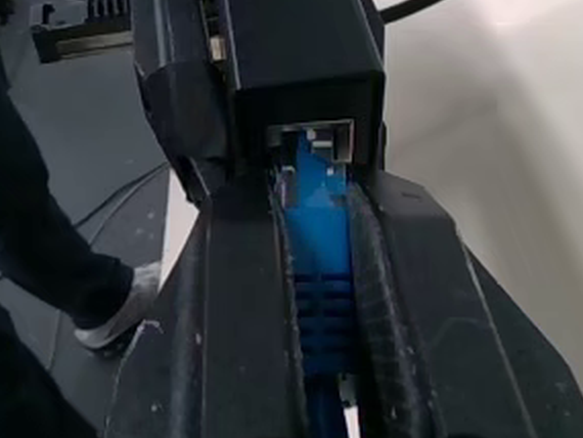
1. Find the depth of the point at (258, 336). Give it in centimetres.
6.6 cm.
2. What's the depth to the point at (367, 99) (centimetres)?
9.7 cm.
3. Can you tell how far the point at (356, 326) is from the camera (centimetres)?
8.3 cm.
4. Is it the point at (346, 189) or the point at (504, 168) that's farther from the camera?
The point at (504, 168).
